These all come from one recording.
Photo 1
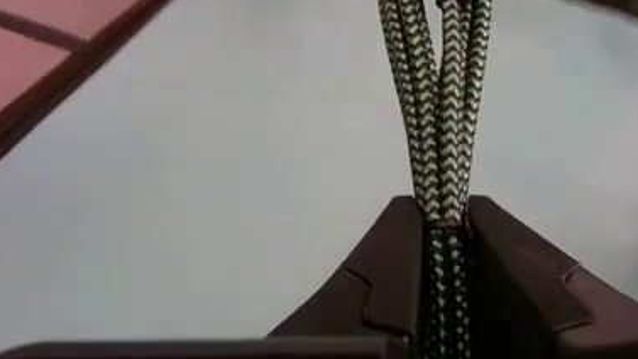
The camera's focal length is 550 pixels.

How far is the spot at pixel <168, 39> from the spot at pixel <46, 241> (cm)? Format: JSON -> {"answer_cm": 14.3}
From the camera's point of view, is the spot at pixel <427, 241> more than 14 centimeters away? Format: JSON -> {"answer": false}
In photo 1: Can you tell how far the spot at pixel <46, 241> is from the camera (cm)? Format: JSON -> {"answer_cm": 23.6}
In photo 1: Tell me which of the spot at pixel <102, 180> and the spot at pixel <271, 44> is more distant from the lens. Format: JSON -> {"answer": "spot at pixel <271, 44>"}
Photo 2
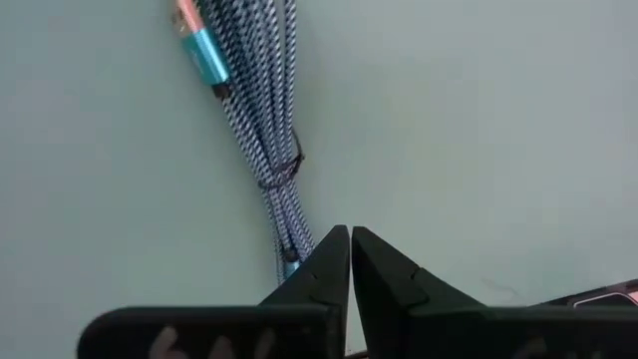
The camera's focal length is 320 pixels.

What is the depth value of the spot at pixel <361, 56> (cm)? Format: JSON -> {"answer_cm": 13.2}
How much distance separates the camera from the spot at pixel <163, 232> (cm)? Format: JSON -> {"answer_cm": 15.1}
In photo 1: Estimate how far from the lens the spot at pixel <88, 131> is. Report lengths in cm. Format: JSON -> {"answer_cm": 27.6}
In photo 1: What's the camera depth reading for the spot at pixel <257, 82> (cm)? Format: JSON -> {"answer_cm": 32.0}
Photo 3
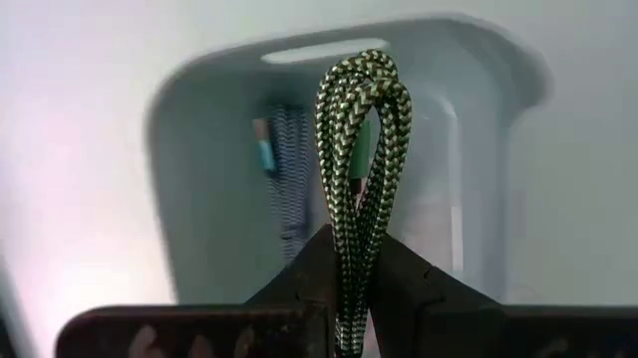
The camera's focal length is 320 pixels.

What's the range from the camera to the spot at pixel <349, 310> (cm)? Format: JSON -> {"answer_cm": 8.8}
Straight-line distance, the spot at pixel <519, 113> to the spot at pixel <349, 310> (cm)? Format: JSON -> {"answer_cm": 14.8}
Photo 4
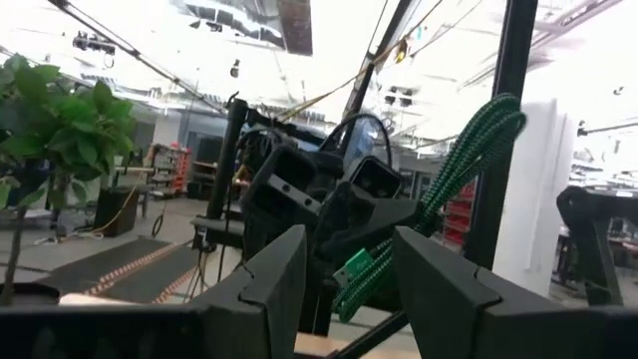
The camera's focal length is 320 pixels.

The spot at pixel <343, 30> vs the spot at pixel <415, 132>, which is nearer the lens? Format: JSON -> {"answer": "spot at pixel <343, 30>"}
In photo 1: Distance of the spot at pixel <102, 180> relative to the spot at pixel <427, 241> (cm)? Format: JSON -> {"answer_cm": 20.3}
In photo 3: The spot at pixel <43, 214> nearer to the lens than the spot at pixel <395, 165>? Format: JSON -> {"answer": false}
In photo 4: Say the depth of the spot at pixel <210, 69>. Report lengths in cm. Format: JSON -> {"answer_cm": 494.1}
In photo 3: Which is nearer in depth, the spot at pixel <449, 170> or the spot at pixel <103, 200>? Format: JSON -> {"answer": "spot at pixel <449, 170>"}
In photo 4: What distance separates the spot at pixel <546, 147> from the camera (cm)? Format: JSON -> {"answer_cm": 358.0}
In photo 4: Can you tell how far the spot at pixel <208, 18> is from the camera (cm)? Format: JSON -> {"answer_cm": 351.1}
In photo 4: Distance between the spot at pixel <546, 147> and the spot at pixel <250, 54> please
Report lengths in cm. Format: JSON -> {"answer_cm": 412.7}
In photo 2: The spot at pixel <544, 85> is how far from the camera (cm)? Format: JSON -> {"answer_cm": 15.6}
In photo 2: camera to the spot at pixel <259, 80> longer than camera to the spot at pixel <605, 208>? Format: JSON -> {"answer": false}
